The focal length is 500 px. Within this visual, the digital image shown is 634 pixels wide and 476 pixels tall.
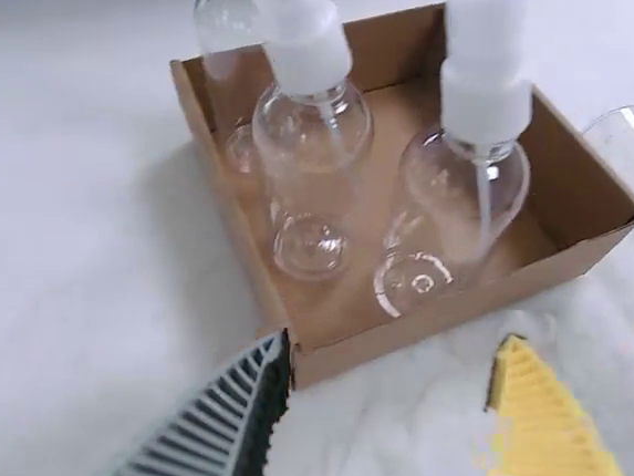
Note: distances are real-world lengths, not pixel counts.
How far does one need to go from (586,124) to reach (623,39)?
8.7cm

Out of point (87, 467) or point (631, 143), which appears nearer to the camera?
point (87, 467)

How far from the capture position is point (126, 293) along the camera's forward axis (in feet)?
0.745

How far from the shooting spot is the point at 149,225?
0.824 ft

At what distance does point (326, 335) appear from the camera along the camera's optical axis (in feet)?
0.722

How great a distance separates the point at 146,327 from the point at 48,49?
22.5cm

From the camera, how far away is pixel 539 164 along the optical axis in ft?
0.801

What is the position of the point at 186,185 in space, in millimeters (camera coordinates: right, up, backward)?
(-68, 28, -264)

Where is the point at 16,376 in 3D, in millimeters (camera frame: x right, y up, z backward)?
(-122, -57, -207)

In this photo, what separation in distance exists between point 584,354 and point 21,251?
25.7cm

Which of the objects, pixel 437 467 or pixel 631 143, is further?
pixel 631 143

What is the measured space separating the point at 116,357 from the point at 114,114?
15.1cm

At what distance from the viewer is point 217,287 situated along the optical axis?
0.746 ft

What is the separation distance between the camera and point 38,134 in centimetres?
28.8

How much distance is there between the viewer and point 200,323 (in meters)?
0.217

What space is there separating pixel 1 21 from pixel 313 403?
34.5cm

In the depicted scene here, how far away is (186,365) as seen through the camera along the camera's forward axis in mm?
207

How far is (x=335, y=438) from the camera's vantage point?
0.192m

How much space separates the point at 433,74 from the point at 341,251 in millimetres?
144

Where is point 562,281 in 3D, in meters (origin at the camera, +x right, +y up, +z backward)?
(0.108, -0.019, -0.218)
